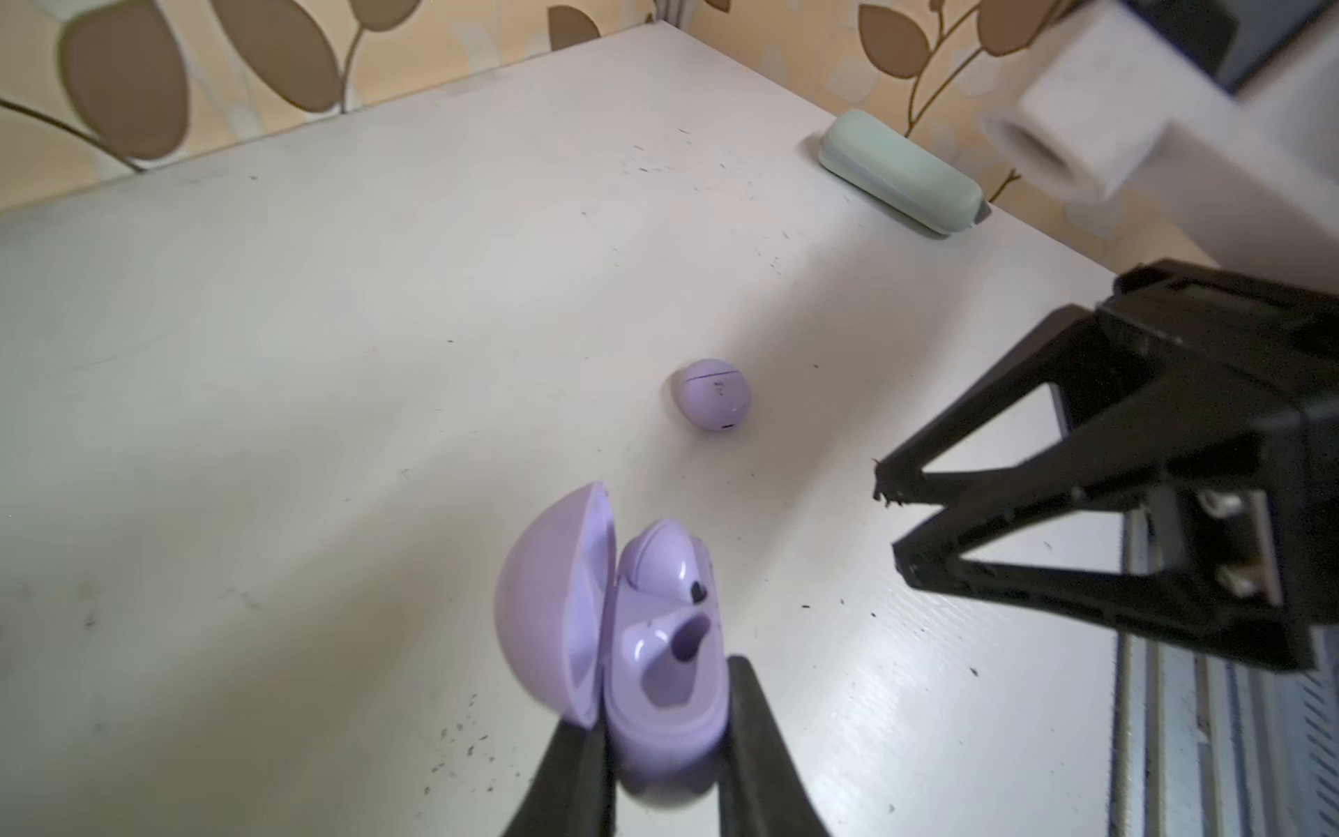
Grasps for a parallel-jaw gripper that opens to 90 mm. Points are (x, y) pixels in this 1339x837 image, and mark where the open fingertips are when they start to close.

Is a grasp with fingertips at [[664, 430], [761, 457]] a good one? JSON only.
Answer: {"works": false, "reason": "misses"}

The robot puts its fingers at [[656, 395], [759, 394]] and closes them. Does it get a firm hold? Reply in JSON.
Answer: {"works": true}

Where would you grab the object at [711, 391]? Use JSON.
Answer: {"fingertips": [[665, 379], [758, 424]]}

